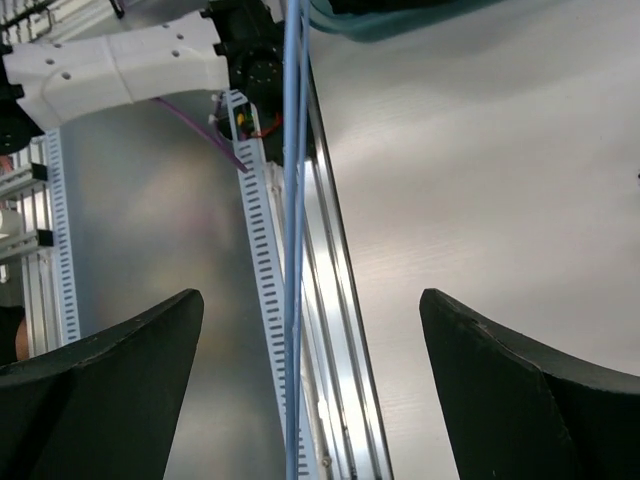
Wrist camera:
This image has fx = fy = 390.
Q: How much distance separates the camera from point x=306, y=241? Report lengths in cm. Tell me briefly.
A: It's about 51.0 cm away.
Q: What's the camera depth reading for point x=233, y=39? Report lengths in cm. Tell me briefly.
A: About 39.6 cm.
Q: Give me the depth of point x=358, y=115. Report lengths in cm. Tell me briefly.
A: Depth: 49.9 cm.
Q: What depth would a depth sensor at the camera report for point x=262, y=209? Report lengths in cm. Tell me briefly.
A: Roughly 53.5 cm.
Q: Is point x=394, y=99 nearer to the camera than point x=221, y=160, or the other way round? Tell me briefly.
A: Going with point x=394, y=99.
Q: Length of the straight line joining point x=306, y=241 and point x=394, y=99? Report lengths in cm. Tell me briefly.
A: Estimated: 20.9 cm.
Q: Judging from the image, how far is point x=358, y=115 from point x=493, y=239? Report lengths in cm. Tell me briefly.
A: I'd say 22.4 cm.
